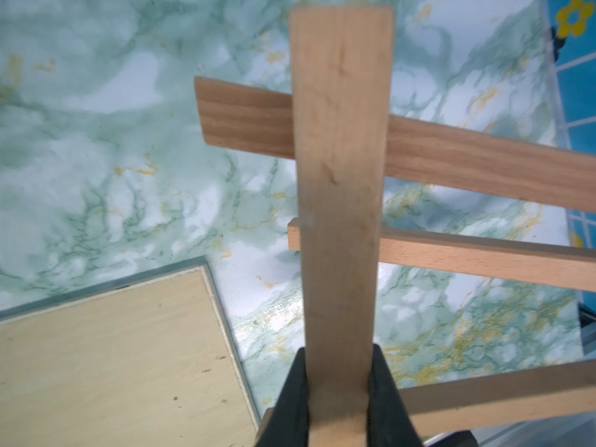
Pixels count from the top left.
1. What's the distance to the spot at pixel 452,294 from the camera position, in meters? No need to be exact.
The depth is 0.23 m.
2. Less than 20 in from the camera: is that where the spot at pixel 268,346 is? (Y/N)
Y
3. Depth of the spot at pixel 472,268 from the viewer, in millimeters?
About 128 mm.
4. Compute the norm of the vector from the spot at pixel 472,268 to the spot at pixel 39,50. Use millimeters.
About 290 mm, straight-line.
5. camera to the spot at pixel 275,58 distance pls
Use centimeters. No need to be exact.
It's about 18 cm away.
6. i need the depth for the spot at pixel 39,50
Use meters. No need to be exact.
About 0.18 m.
